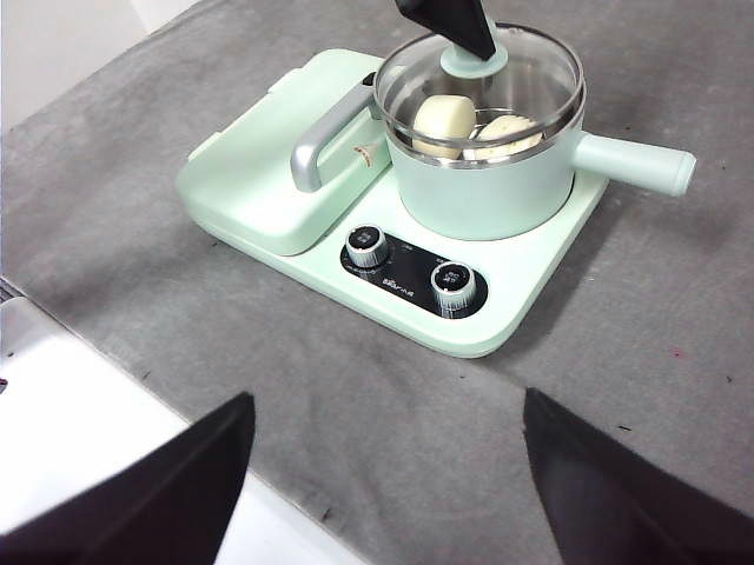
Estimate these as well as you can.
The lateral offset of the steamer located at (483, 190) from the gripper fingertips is seventy-two millimetres to the right.
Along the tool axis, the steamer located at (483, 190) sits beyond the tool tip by two hundred ninety millimetres.
